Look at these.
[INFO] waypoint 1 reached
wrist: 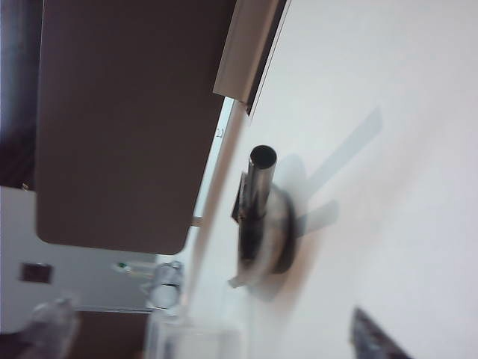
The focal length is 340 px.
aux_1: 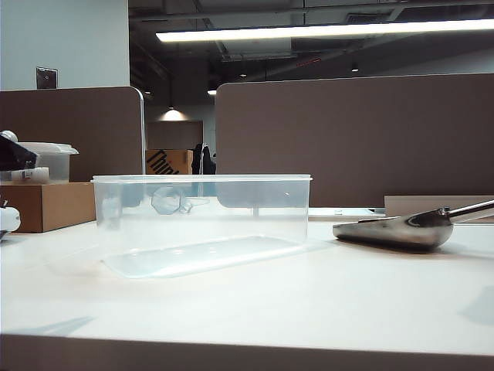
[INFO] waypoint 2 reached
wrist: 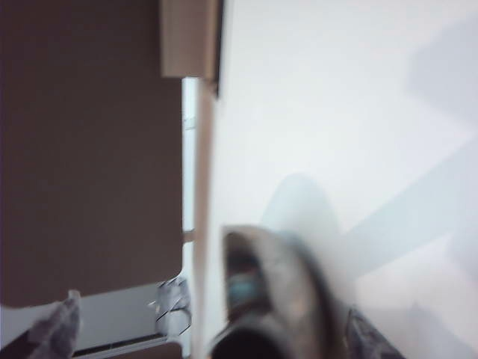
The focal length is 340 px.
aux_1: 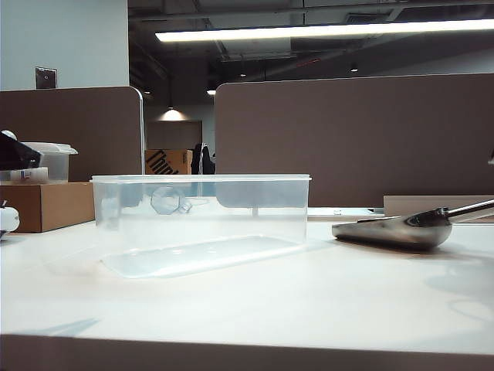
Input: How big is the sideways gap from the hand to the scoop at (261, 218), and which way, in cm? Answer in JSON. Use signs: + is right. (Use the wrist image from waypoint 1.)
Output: {"right_cm": 2.2}
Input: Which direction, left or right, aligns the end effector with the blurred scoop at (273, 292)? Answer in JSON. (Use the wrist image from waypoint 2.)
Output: {"value": "right"}
